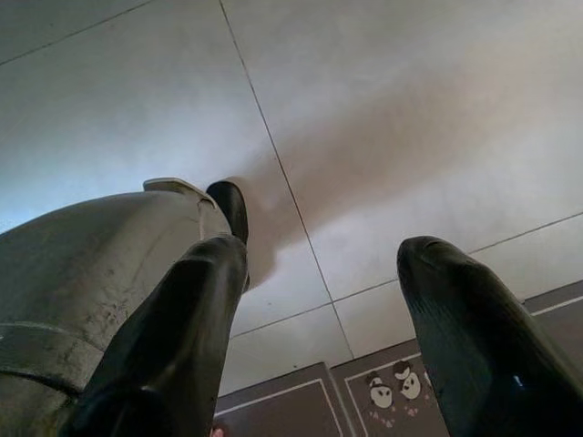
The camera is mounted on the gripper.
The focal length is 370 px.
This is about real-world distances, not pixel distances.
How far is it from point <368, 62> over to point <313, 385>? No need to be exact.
572 millimetres.
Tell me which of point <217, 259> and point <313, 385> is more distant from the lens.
Point <313, 385>.
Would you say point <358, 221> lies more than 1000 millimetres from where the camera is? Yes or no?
No.
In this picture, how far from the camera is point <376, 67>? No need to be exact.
580 millimetres.
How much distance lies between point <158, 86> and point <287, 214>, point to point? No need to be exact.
303 millimetres.
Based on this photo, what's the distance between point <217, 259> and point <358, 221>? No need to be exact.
554 millimetres.
